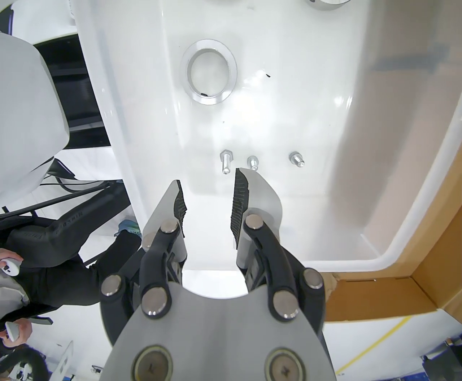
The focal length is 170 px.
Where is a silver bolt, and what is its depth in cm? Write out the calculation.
Pixel: (226, 155)
Edges: (225, 149), (229, 173)
Apparent span = √((229 − 225)² + (173 − 149)²) = 24 px
Actual span ≈ 2.7 cm
Distance from the camera = focal length × actual span / apparent span = 170 × 2.7 / 24 = 19.1 cm
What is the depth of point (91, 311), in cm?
210.4
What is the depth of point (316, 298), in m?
0.06
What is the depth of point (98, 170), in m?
0.61
